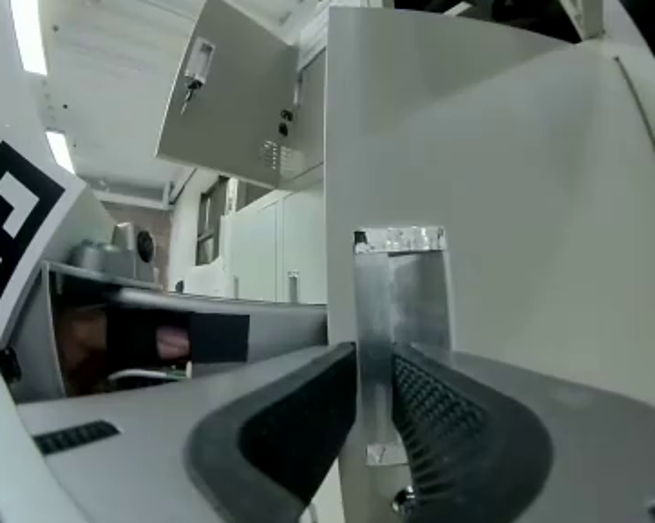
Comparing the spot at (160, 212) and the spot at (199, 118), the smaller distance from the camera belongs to the spot at (199, 118).
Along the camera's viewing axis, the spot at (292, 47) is 59.1cm out.
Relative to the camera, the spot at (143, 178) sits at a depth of 410.7cm.
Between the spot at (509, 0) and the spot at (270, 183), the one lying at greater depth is the spot at (270, 183).
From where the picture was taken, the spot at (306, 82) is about 51.3cm away.
